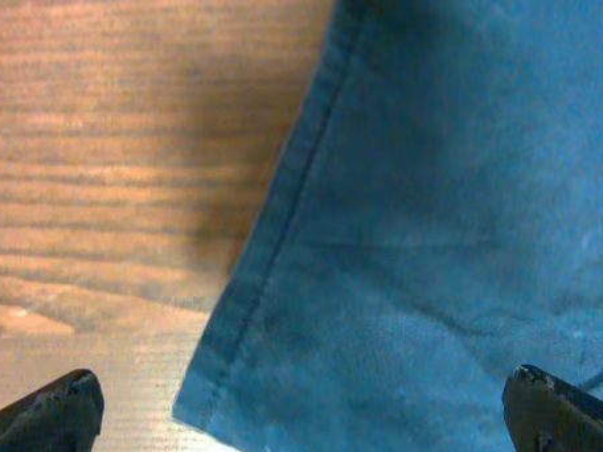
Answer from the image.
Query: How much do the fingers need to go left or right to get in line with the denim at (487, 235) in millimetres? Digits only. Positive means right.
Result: +77
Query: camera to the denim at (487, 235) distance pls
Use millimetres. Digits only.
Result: 178
